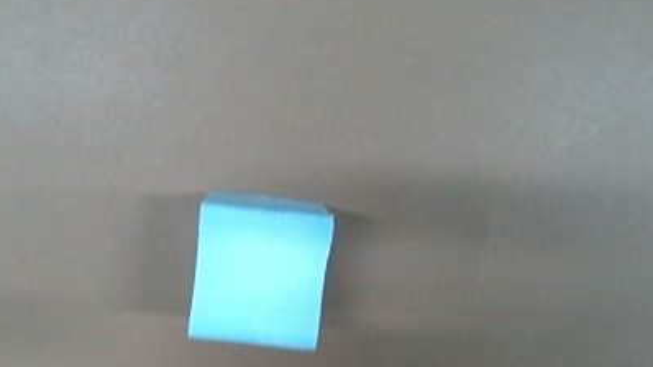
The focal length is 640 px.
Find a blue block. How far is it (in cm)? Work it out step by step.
Pixel: (264, 246)
Edge pixels: (197, 263), (323, 277)
Size in the image = √((323 - 197)² + (277 - 263)²) = 127 px
Physical size ≈ 5.5 cm
Depth = focal length · physical size / size in the image = 640 · 5.5 / 127 = 27.7 cm
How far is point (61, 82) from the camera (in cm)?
32.1
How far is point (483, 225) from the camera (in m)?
0.334
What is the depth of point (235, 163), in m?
0.329
